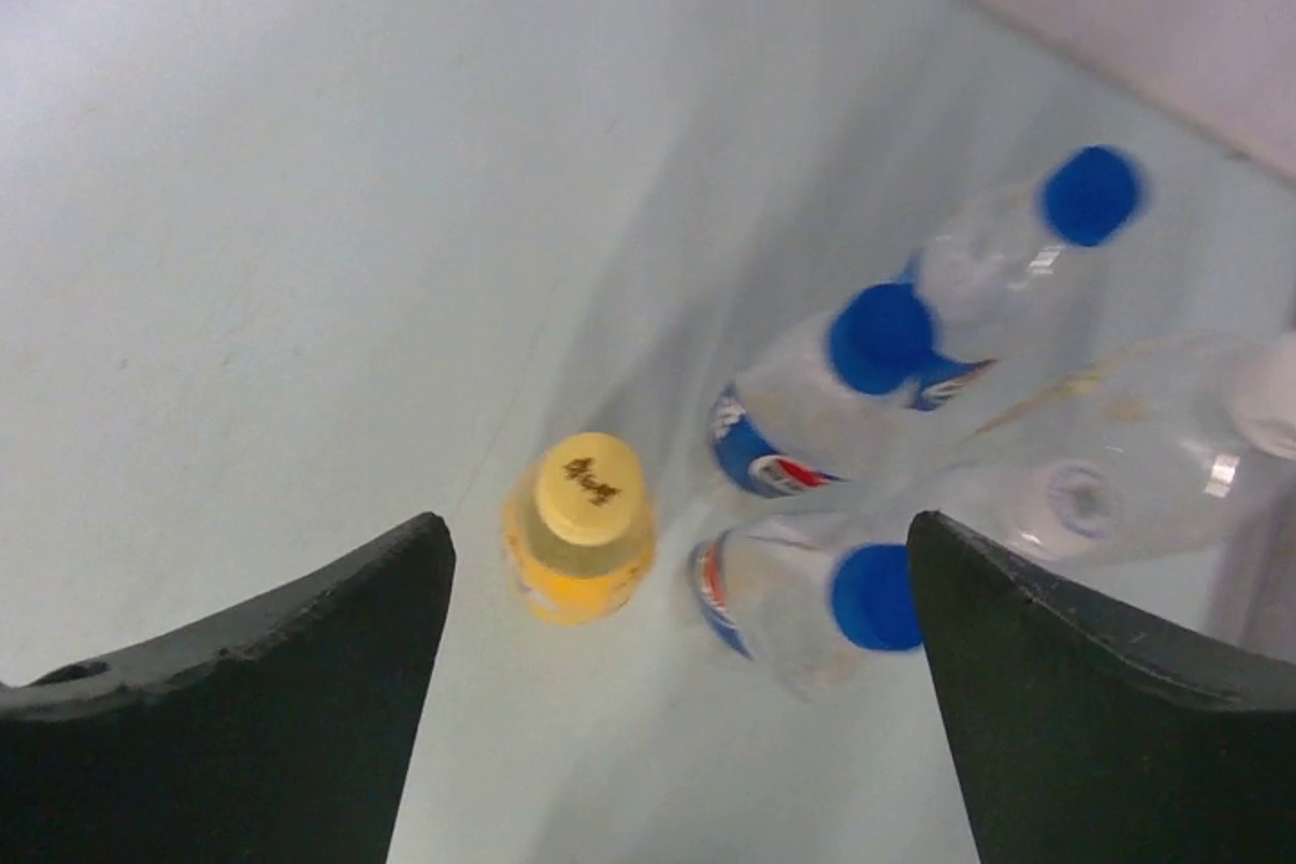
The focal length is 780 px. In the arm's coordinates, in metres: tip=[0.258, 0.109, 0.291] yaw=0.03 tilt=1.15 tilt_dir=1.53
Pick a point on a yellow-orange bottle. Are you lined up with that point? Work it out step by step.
Yellow-orange bottle: pixel (580, 526)
Going straight down, the gripper lands at: (627, 580)
Error right in the image ≈ -0.018 m
Error up in the image ≈ 0.011 m
Image right, in the arm's axes = (cos(yaw), sin(yaw)) = (cos(0.03), sin(0.03)) = (1.000, 0.030)
Image up, in the arm's axes = (-sin(yaw), cos(yaw)) = (-0.030, 1.000)
Move = error right × image right + error up × image up = -0.018 × (1.000, 0.030) + 0.011 × (-0.030, 1.000) = (-0.018, 0.010) m
Target = tip + move = (0.258, 0.109) + (-0.018, 0.010) = (0.240, 0.119) m
Length of the move = √((-0.018)² + 0.010²) = 0.021 m
Lined up (within 0.02 m)? 0.021 ≥ 0.02, so no
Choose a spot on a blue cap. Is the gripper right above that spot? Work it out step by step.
Blue cap: pixel (1095, 188)
Going straight down, the gripper lands at: (627, 580)
Error right in the image ≈ 0.150 m
Error up in the image ≈ 0.124 m
Image right, in the arm's axes = (cos(yaw), sin(yaw)) = (cos(0.03), sin(0.03)) = (1.000, 0.030)
Image up, in the arm's axes = (-sin(yaw), cos(yaw)) = (-0.030, 1.000)
Move = error right × image right + error up × image up = 0.150 × (1.000, 0.030) + 0.124 × (-0.030, 1.000) = (0.146, 0.129) m
Target = tip + move = (0.258, 0.109) + (0.146, 0.129) = (0.404, 0.238) m
Length of the move = √(0.146² + 0.129²) = 0.195 m
Lined up (within 0.02 m)? 0.195 ≥ 0.02, so no
